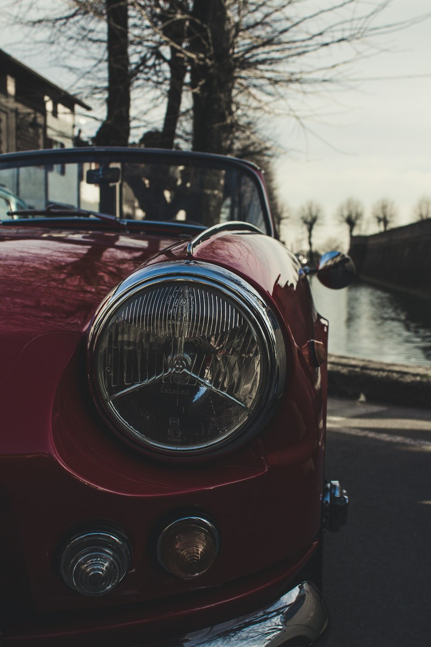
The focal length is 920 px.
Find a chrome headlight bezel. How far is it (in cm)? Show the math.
Position in the image: (245, 305)
Edge pixels: (163, 262), (229, 449)
Span in pixels = sqrt((229 - 163)**2 + (449 - 262)**2) = 198 px
True span ~ 20.0 cm
Depth = focal length * true span / span in pixels = 920 * 20.0 / 198 = 92.9 cm
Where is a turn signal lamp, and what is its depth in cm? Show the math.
Position in the image: (95, 561)
Edge pixels: (64, 581), (127, 541)
Span in pixels = sqrt((127 - 64)**2 + (581 - 541)**2) = 75 px
True span ~ 7.1 cm
Depth = focal length * true span / span in pixels = 920 * 7.1 / 75 = 87.1 cm
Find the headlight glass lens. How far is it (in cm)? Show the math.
Position in the image: (185, 360)
Edge pixels: (96, 319), (274, 399)
Span in pixels = sqrt((274 - 96)**2 + (399 - 319)**2) = 195 px
True span ~ 19.7 cm
Depth = focal length * true span / span in pixels = 920 * 19.7 / 195 = 92.9 cm
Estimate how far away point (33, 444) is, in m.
0.877
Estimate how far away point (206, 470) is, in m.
0.913
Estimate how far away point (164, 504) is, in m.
0.886
